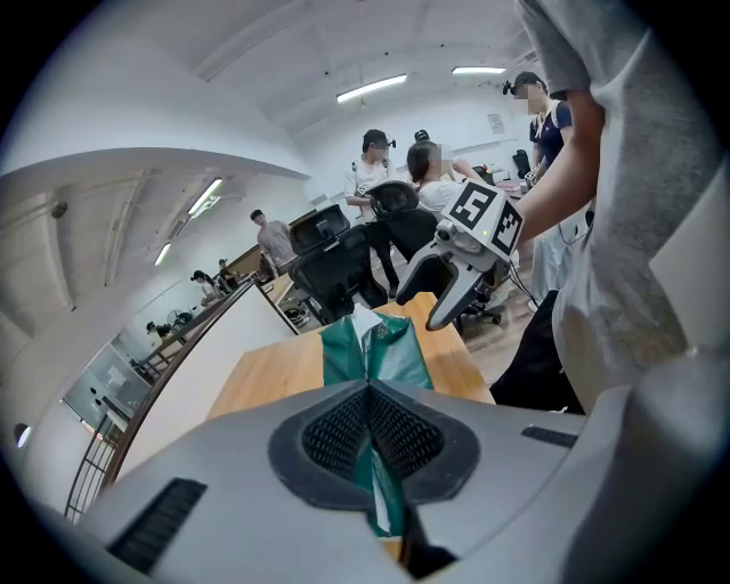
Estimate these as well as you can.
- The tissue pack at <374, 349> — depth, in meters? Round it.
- About 0.13 m.
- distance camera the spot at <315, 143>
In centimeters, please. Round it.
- About 318 cm.
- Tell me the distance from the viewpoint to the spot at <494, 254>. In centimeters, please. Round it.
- About 17 cm.
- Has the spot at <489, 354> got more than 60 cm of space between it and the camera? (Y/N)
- Y.
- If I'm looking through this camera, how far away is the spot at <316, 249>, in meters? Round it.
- About 0.86 m.
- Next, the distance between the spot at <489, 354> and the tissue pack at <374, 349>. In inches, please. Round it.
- About 50 in.
